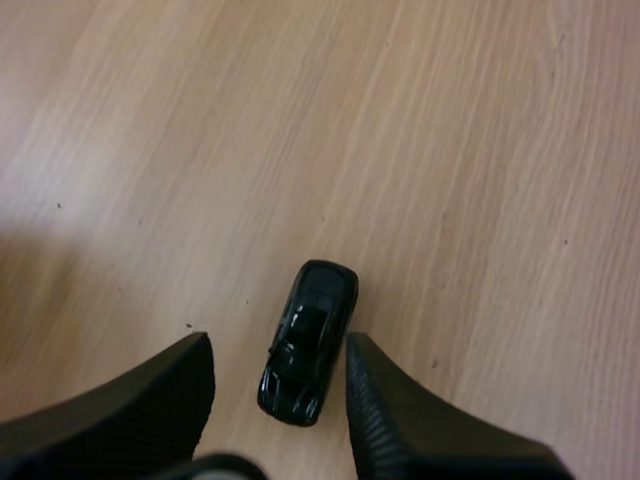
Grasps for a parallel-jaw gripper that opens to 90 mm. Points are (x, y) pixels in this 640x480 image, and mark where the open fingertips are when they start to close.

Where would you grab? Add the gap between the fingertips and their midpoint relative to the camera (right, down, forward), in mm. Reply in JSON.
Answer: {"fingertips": [[259, 322], [366, 359]], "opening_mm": 50, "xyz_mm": [-5, 42, 169]}

